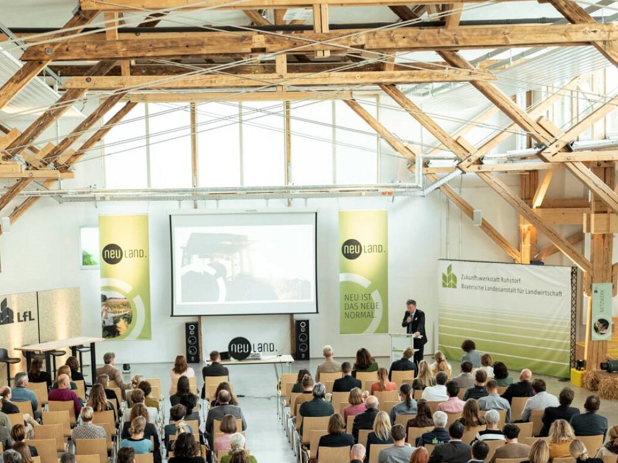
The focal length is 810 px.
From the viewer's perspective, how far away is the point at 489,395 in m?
8.15

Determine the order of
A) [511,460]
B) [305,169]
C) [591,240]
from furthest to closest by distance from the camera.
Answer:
[305,169]
[591,240]
[511,460]

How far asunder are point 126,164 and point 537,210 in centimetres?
715

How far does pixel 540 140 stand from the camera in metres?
9.93

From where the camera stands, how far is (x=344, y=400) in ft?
29.7

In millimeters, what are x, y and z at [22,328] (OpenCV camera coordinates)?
(-4612, 1560, 12754)

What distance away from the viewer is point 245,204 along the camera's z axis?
14706mm

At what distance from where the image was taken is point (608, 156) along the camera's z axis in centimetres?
1041

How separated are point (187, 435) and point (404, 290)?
917 centimetres

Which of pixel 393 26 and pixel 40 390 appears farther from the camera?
pixel 40 390

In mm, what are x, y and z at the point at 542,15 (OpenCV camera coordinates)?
(2713, -2523, 9784)

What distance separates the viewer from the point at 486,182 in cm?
1312

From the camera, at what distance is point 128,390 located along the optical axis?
9808 mm

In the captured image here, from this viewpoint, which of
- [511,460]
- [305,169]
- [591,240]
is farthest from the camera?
[305,169]

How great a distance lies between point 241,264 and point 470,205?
423 cm

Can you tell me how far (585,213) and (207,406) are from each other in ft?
22.2

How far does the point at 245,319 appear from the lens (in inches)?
580

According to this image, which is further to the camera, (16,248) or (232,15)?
(16,248)

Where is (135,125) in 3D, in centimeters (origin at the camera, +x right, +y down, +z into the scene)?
(-309, -189, 1430)

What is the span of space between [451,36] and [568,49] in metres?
2.06

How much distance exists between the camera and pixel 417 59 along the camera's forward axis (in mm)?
11578

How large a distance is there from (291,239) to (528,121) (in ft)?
19.3
